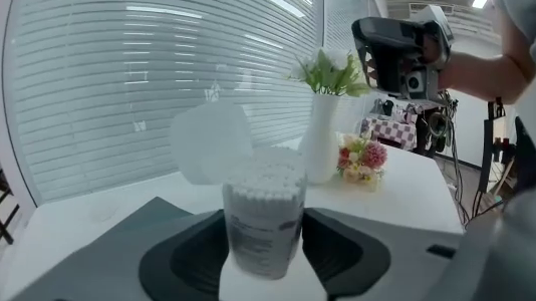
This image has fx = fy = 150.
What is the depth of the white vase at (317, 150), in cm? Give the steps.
Physical size ≈ 19.8 cm
Endpoints: (317, 183), (319, 94)
Size in the image = √((319 - 317)² + (183 - 94)²) = 89 px
Depth = focal length · physical size / size in the image = 150 · 19.8 / 89 = 33.4 cm
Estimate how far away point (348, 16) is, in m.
0.853
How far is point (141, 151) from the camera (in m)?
0.295
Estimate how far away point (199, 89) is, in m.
0.365
